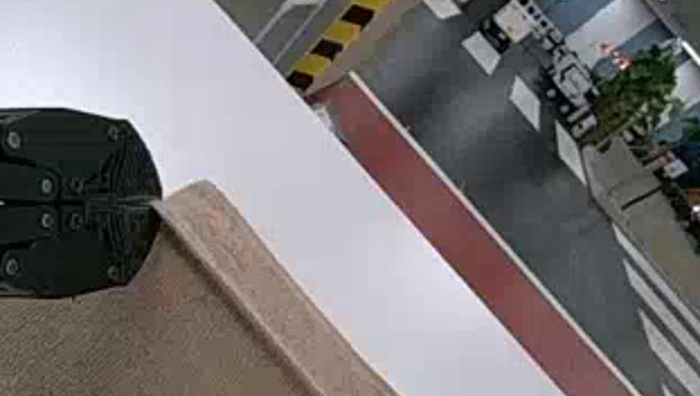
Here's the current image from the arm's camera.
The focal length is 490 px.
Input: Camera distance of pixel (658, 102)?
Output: 7.38 m.
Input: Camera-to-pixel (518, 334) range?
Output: 2.50 m.
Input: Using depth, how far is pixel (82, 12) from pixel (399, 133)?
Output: 2.68 m.
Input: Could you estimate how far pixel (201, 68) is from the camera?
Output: 0.41 m.
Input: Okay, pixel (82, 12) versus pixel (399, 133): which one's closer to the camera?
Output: Pixel (82, 12).
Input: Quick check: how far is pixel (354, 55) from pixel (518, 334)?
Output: 1.63 m.
